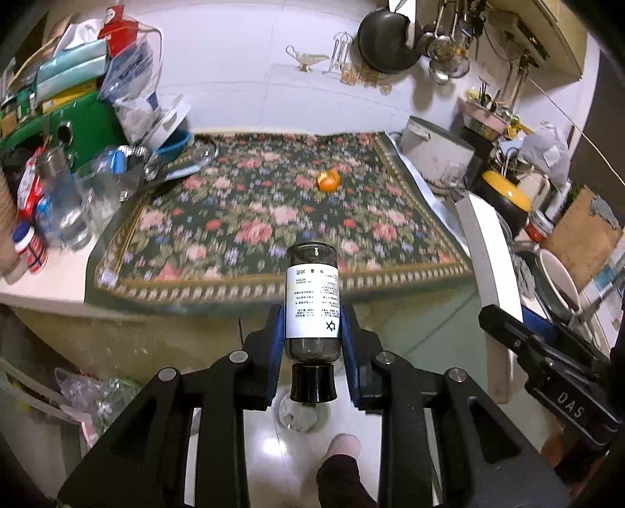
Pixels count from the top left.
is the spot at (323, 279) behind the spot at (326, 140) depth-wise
No.
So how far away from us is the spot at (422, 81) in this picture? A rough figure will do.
Approx. 24in.
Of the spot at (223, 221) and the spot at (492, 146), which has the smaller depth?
The spot at (223, 221).
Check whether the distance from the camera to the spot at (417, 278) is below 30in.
Yes.
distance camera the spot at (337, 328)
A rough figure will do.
Approx. 4in.
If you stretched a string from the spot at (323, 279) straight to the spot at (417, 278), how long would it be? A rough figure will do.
Approx. 13in.
